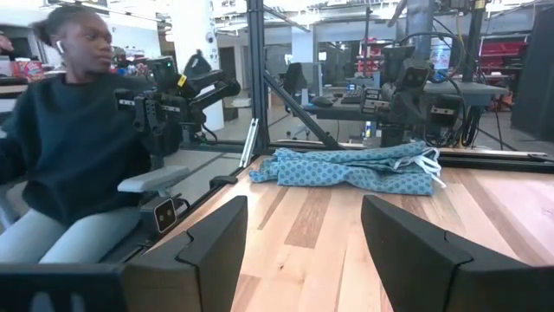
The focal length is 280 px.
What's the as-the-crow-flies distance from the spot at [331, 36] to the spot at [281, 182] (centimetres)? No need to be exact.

About 412 centimetres.

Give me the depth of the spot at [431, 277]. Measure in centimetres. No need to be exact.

About 6 centimetres.

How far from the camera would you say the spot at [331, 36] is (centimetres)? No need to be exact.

About 420 centimetres.

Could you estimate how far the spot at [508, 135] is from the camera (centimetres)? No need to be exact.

About 380 centimetres.

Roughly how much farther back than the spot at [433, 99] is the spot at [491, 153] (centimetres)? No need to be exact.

About 20 centimetres.

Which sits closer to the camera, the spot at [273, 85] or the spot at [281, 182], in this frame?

The spot at [281, 182].

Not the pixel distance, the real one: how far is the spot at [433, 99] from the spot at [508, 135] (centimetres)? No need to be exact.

About 433 centimetres.

